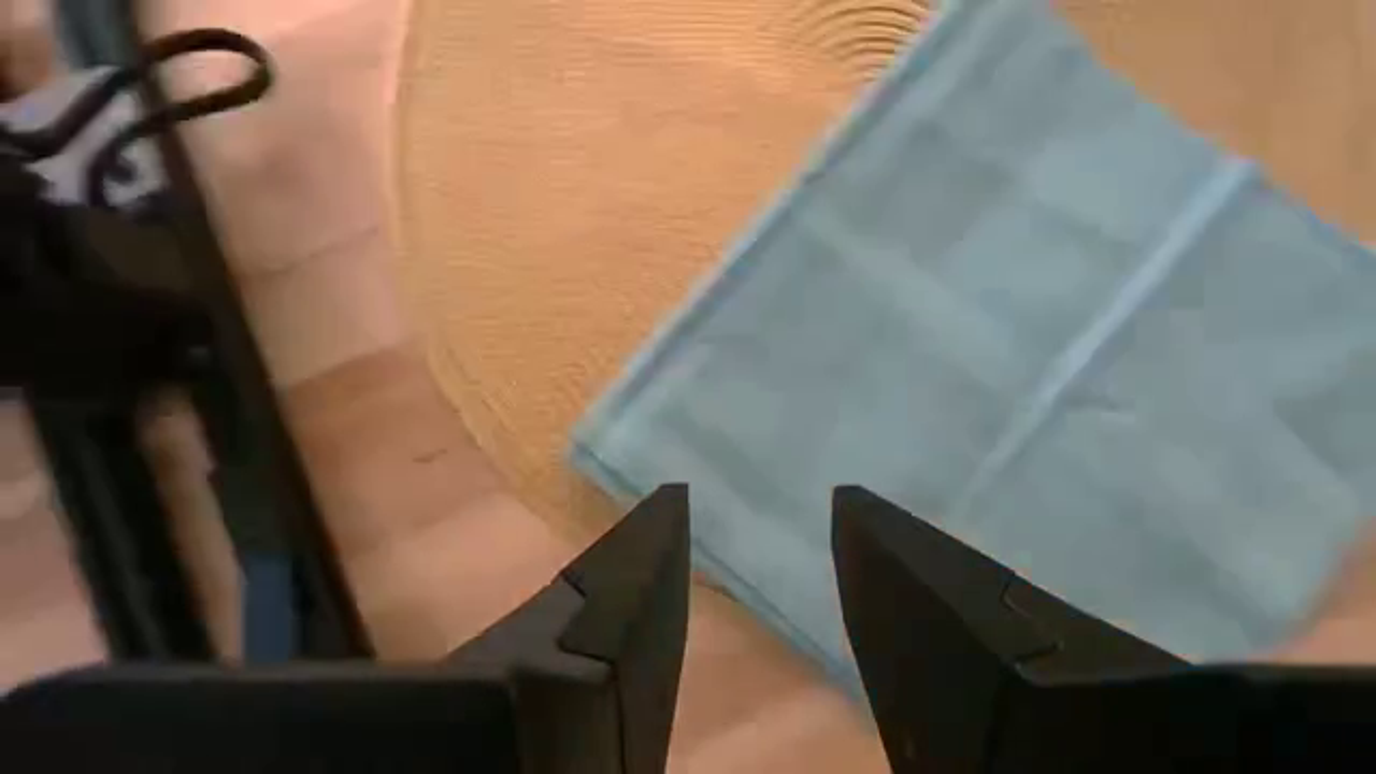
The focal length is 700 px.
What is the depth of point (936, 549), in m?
0.081
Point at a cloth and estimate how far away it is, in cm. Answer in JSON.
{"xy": [1028, 330], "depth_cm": 25.1}
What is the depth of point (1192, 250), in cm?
24.9
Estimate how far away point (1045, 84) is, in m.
0.261
